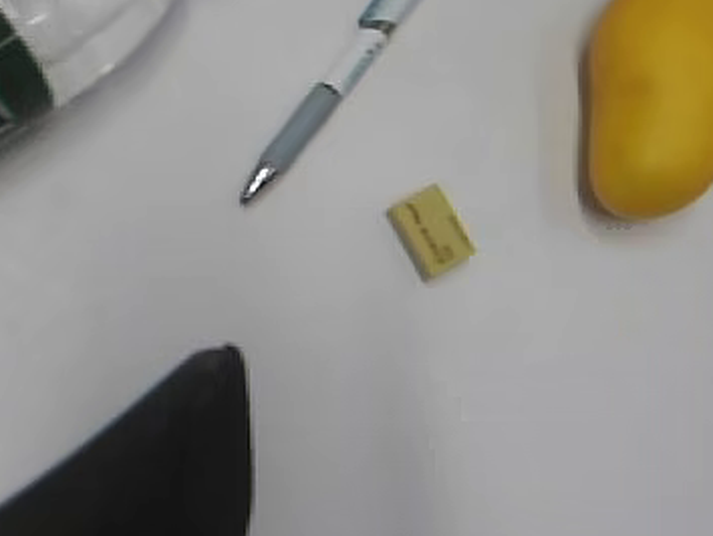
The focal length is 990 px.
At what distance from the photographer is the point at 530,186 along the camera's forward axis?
1.313 ft

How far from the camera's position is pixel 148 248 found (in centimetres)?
35.9

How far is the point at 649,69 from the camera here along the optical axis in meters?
0.37

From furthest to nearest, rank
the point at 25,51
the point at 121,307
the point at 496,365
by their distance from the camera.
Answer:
the point at 496,365 > the point at 121,307 > the point at 25,51

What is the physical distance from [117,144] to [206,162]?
31 mm

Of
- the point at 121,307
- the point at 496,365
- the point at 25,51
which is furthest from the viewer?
the point at 496,365

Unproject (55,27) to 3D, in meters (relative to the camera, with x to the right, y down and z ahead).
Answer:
(-0.094, -0.076, 0.319)

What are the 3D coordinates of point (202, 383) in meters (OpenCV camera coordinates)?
(-0.016, 0.012, 0.110)

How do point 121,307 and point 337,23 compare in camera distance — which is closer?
point 121,307

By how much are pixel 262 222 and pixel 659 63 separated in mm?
164

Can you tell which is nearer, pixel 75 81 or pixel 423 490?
pixel 75 81

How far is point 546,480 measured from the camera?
14.80 inches

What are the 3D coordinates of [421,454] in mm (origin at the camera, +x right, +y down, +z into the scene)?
(24, 67, 367)

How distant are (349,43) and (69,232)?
12.5 centimetres

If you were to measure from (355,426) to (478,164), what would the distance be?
114mm

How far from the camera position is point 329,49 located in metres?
0.39

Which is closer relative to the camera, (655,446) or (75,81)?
(75,81)

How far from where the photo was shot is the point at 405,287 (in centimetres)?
37.8

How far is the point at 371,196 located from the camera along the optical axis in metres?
0.38

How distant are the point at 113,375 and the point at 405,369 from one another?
101 mm

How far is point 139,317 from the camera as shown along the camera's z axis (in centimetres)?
35.4

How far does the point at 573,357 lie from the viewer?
15.31 inches

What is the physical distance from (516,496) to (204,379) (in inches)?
11.05
